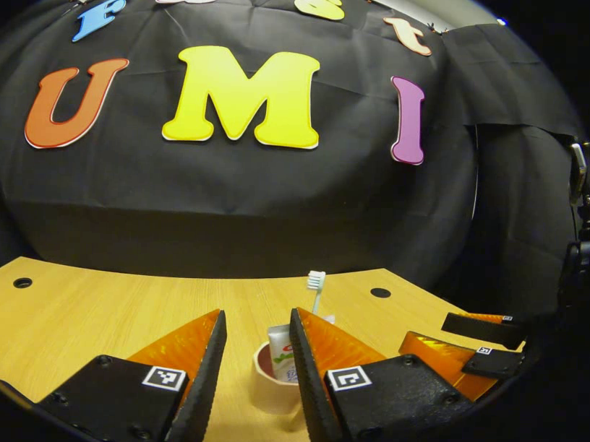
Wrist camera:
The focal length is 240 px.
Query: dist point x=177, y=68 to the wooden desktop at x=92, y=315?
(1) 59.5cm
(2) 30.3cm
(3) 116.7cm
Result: (1) 59.5cm
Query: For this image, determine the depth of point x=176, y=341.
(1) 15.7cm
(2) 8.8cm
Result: (2) 8.8cm
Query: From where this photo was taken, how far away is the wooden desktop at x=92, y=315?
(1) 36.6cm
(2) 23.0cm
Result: (2) 23.0cm
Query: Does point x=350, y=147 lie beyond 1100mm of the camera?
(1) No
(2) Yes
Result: (1) No
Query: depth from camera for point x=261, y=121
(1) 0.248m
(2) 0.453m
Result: (2) 0.453m
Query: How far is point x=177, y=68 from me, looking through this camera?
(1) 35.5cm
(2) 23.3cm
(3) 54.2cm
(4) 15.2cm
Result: (1) 35.5cm
